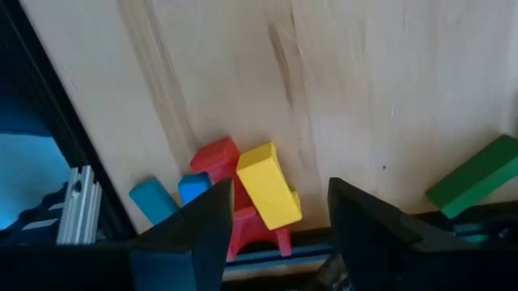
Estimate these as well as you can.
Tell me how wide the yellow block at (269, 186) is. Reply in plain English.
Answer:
About 3.1 cm, judging by the image.
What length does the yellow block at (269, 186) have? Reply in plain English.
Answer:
About 6.5 cm.
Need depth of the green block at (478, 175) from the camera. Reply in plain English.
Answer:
Maybe 19.6 cm.
